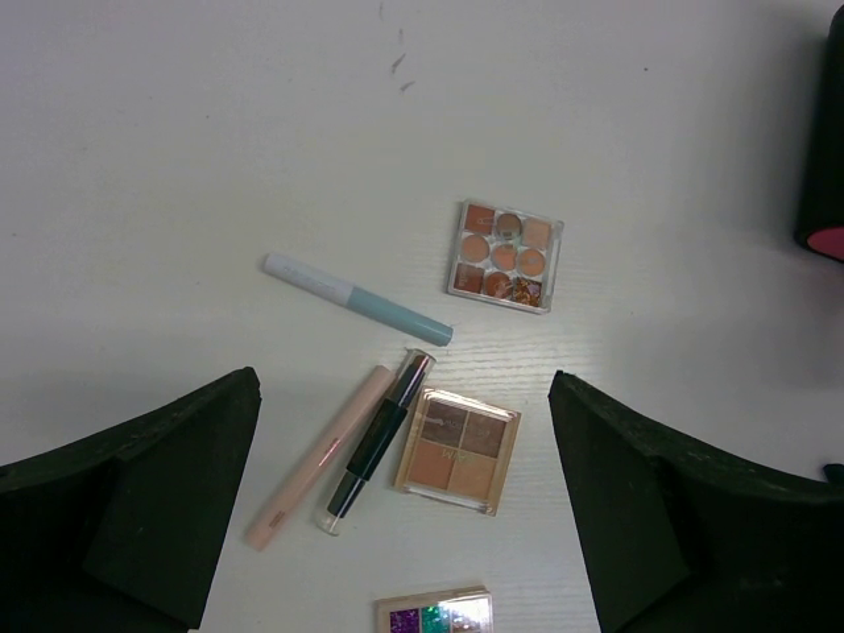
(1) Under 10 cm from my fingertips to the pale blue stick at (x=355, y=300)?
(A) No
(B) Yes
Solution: (A)
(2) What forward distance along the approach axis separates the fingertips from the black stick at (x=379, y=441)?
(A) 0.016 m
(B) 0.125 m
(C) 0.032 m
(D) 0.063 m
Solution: (D)
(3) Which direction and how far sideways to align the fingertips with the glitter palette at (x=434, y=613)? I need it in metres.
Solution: Right 0.011 m
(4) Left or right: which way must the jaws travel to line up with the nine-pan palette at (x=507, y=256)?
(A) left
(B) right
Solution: (B)
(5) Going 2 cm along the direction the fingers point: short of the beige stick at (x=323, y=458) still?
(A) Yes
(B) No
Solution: (A)
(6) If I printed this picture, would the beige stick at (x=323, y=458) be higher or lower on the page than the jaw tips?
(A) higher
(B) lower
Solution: (B)
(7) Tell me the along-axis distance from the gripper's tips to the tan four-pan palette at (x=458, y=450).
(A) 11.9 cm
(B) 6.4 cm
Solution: (B)
